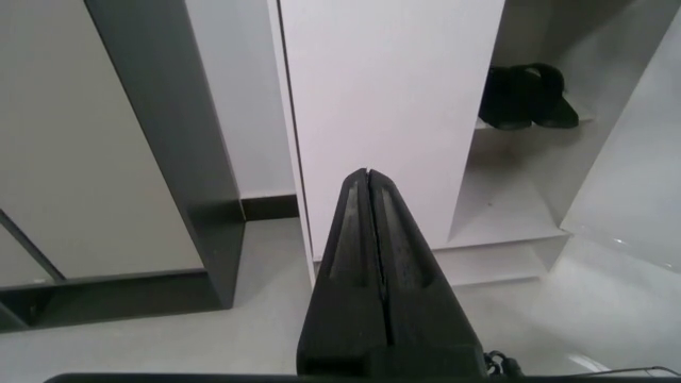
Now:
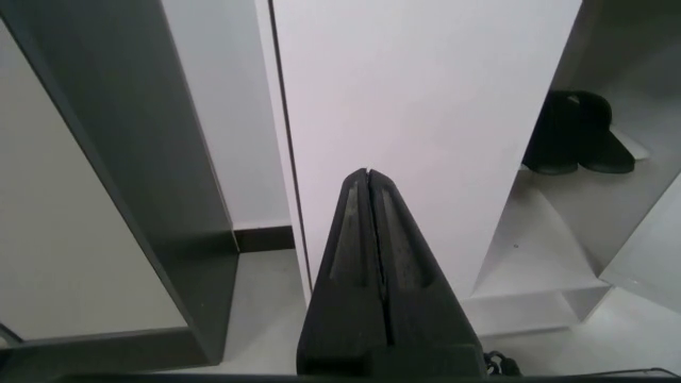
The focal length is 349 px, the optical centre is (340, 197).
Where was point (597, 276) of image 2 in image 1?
[558, 226]
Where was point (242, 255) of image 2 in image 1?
[248, 223]
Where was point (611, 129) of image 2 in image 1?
[563, 95]
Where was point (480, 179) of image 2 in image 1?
[445, 129]
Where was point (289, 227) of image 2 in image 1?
[293, 197]
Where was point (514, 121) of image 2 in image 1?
[468, 78]
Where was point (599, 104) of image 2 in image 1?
[553, 74]
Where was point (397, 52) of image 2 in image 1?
[371, 20]
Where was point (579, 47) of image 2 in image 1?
[540, 29]
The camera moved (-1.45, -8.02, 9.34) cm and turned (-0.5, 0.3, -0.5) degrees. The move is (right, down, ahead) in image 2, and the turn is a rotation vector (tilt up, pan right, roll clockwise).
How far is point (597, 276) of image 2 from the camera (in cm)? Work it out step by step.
Same point in image 1: (558, 226)
Lens distortion: small
With the camera's turn undone = (558, 226) rotated by (0.5, -0.3, 0.5) degrees = (555, 225)
Shift in y = 225 − 276 = -51 px
Pixels from centre = 225 − 197 = 28 px
Depth = (focal length × move down − pixels from centre × move ahead) / shift = (349 × (-8.02) − 28 × 9.34) / (-51) = (-2798.98 − 261.52) / (-51) = -3060.5 / (-51) = 60.0 cm
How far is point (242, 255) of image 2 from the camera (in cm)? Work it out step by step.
Same point in image 1: (248, 223)
Lens distortion: small
With the camera's turn undone = (248, 223) rotated by (0.5, -0.3, 0.5) degrees = (246, 219)
Shift in y = 219 − 255 = -36 px
Pixels from centre = 219 − 197 = 22 px
Depth = (focal length × move down − pixels from centre × move ahead) / shift = (349 × (-8.02) − 22 × 9.34) / (-36) = (-2798.98 − 205.48) / (-36) = -3004.46 / (-36) = 83.5 cm
